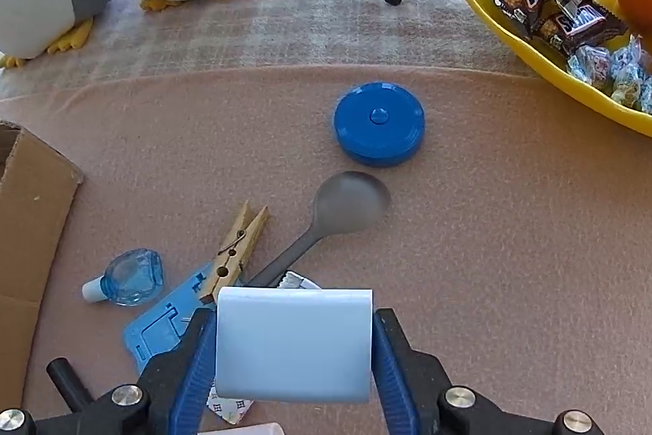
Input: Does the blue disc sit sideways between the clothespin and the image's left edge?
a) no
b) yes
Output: a)
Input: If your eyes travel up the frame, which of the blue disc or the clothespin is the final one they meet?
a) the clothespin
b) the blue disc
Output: b)
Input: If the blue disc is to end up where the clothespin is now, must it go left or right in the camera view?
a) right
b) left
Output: b)
